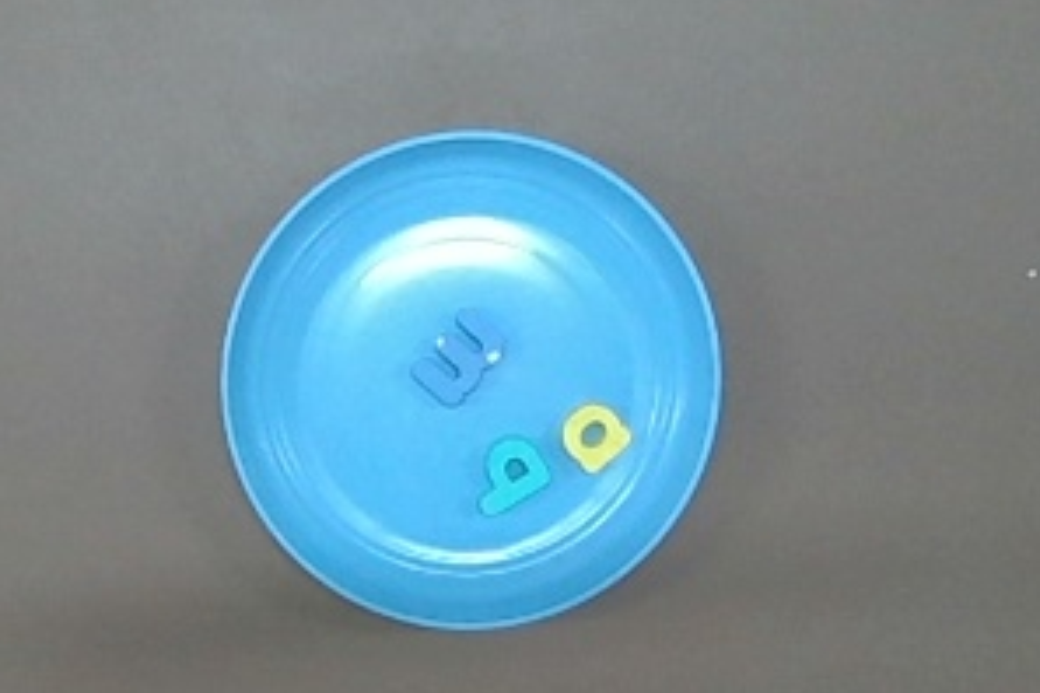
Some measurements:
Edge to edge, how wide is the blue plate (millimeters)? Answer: ~199 mm
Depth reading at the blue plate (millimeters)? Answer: ~561 mm
